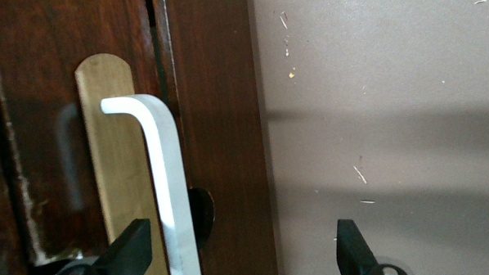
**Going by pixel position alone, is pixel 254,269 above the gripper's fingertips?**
No.

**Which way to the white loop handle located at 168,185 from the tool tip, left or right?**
Left!

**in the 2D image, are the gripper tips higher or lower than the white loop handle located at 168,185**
The gripper tips are lower in the 2D image.

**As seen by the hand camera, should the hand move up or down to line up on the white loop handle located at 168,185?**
Nudge it up.

